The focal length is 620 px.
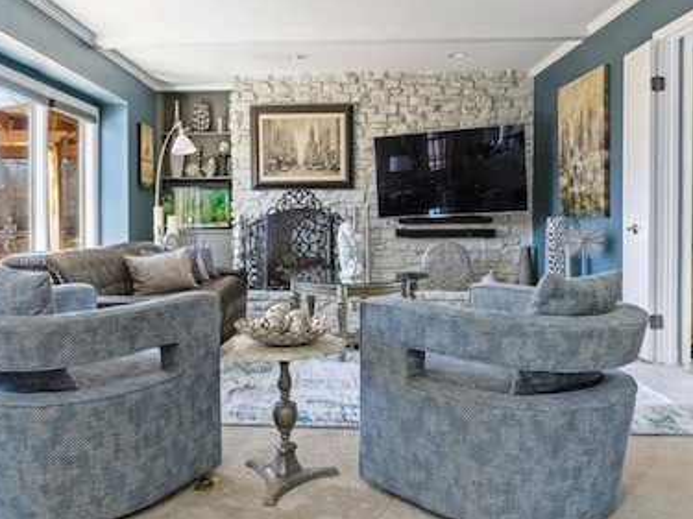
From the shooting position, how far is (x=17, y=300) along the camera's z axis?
182cm

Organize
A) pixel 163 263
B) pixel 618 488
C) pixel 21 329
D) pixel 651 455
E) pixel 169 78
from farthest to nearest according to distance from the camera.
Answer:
pixel 169 78 → pixel 163 263 → pixel 651 455 → pixel 618 488 → pixel 21 329

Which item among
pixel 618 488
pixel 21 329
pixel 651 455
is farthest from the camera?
pixel 651 455

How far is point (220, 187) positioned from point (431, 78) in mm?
2651

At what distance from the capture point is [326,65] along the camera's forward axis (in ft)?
20.4

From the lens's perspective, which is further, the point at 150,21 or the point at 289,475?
the point at 150,21

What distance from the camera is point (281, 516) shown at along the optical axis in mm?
2011

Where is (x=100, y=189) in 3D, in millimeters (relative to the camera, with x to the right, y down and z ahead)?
(-2546, -729, 6287)

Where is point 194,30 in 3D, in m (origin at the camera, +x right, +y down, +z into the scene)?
(-1.26, -1.90, 5.04)

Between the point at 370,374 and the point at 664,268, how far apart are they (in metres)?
2.87

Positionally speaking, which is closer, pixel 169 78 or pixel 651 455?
pixel 651 455

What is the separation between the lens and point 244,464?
94.9 inches

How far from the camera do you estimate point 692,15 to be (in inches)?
146

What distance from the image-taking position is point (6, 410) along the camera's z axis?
1765 mm

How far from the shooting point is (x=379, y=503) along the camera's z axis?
6.93ft

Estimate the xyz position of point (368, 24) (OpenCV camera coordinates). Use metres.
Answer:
(0.17, -1.91, 5.01)

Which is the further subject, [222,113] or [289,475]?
[222,113]

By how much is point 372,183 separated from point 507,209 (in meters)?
1.40

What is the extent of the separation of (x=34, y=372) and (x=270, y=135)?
16.4 feet

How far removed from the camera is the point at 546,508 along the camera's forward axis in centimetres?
187

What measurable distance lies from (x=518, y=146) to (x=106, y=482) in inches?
205

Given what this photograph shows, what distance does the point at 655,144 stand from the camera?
416 cm

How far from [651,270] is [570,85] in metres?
2.02
